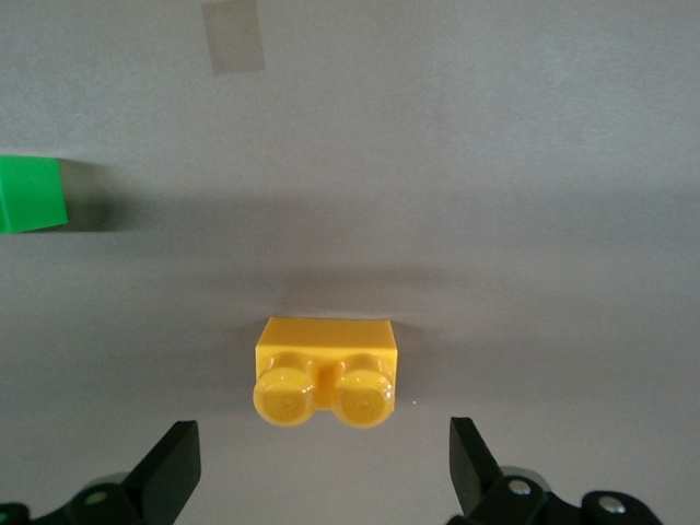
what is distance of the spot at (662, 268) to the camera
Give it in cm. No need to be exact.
22

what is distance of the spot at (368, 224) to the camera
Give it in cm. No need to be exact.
21

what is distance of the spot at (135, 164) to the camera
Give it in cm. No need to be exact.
20

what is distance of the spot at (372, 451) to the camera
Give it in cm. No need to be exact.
24

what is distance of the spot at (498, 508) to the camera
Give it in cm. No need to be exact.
10

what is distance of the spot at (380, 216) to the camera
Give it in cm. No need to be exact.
21

